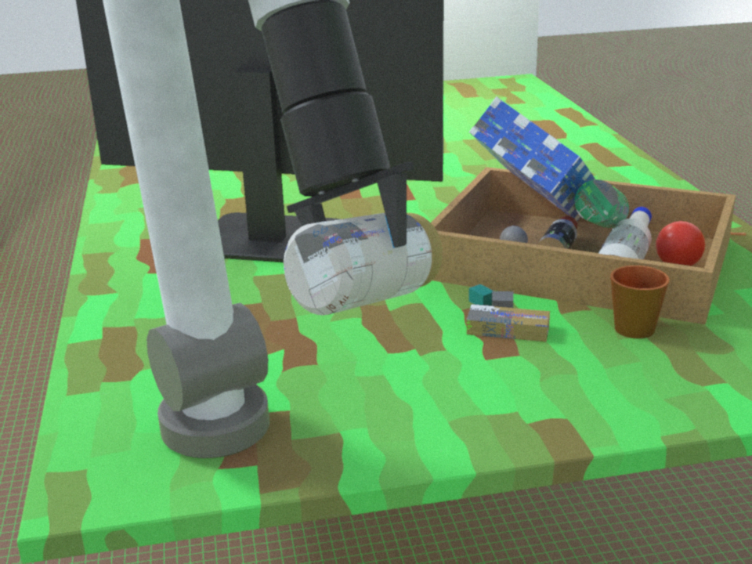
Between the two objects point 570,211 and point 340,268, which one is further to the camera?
point 570,211

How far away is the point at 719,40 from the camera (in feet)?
18.914

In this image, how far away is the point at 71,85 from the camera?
5203mm

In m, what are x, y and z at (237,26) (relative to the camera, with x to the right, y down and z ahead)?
(-0.203, -0.376, 1.446)

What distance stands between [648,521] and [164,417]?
1.196 meters

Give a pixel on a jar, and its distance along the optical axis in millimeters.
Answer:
(601, 204), 1384 millimeters

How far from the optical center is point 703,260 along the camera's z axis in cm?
146.8

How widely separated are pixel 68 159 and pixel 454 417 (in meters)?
3.330

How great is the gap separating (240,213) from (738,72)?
4112 mm

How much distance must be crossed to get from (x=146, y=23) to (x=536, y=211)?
0.872m

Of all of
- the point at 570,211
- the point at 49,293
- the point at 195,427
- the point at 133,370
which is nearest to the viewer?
the point at 195,427

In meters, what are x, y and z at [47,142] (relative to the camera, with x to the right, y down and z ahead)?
(-1.434, -0.607, 4.294)

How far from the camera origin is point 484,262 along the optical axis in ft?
4.560

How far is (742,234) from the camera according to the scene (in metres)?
1.554

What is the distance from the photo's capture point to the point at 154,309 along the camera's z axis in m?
1.377

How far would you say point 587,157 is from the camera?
6.291 ft

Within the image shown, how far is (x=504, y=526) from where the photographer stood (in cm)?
192.7

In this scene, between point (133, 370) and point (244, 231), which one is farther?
point (244, 231)

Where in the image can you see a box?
(532,155)
